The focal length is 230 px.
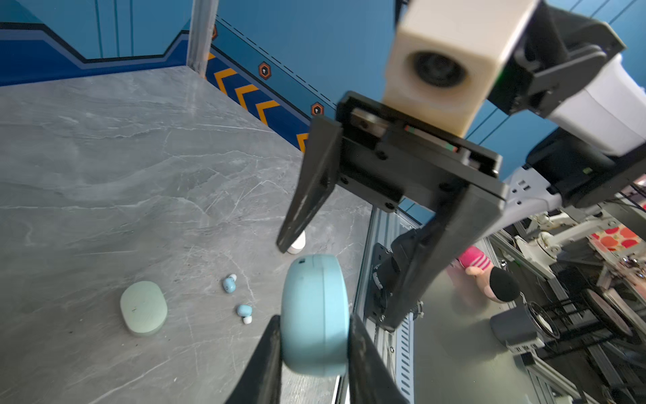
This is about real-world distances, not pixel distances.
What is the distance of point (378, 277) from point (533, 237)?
3.606 feet

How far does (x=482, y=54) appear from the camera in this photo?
6.1 cm

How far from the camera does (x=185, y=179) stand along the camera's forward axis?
439mm

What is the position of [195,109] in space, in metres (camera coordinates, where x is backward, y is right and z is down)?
(-0.580, -0.306, -0.210)

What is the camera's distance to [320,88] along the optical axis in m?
0.66

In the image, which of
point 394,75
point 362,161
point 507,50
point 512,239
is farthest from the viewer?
point 512,239

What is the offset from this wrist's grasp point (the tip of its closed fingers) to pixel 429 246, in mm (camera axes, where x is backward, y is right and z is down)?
(-24, 61, -27)

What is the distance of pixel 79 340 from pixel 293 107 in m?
0.66

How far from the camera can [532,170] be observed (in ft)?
1.13

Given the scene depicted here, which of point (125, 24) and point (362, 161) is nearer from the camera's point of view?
point (362, 161)

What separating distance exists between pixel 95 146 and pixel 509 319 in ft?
3.22

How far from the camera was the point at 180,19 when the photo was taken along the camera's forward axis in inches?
24.53

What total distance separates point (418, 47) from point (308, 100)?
672mm

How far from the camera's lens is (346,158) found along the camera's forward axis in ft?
0.57

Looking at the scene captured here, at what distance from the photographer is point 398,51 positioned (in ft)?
0.24

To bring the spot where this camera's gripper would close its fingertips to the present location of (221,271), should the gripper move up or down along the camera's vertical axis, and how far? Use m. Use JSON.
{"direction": "down", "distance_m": 0.060}

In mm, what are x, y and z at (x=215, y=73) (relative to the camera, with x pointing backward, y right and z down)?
(-750, -330, -385)

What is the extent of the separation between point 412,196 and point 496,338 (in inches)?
27.95

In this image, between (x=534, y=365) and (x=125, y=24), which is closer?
(x=125, y=24)

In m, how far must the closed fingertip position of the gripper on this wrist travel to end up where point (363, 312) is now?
0.40

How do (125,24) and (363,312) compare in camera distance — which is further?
(125,24)

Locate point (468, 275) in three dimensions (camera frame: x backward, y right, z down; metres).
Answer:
(-0.740, 0.503, 0.240)

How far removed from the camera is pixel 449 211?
0.403 ft

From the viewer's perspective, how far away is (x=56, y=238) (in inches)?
11.37

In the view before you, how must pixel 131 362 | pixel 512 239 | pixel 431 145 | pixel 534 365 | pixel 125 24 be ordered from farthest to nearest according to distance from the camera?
1. pixel 512 239
2. pixel 534 365
3. pixel 125 24
4. pixel 131 362
5. pixel 431 145

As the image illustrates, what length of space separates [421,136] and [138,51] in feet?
2.44

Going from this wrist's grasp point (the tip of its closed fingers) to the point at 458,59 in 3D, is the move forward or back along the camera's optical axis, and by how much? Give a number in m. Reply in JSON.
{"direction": "back", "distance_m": 0.029}
